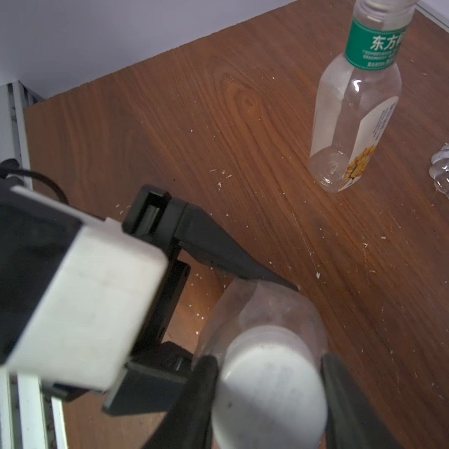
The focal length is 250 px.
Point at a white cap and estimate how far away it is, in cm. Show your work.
Position in the image: (270, 399)
Edges: (216, 387), (323, 387)
Apparent size = 323 - 216 = 107 px
Actual size ~ 3.2 cm
Depth = focal length * actual size / apparent size = 250 * 3.2 / 107 = 7.5 cm
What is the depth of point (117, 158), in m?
0.359
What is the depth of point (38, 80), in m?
0.430
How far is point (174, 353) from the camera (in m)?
0.148
